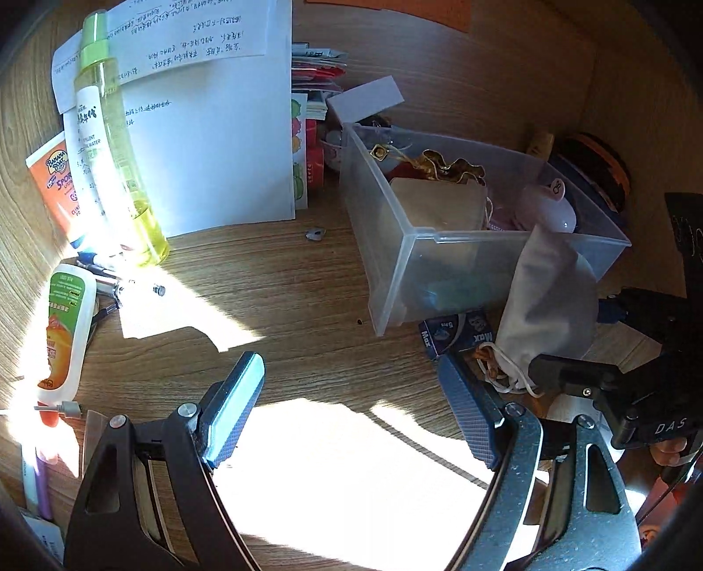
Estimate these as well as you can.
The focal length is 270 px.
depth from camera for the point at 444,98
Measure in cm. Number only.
29

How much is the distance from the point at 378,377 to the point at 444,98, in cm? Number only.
36

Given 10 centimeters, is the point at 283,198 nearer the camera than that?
No

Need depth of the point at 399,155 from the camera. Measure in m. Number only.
0.17

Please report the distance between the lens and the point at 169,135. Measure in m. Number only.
0.15

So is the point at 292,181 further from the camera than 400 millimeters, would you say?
No

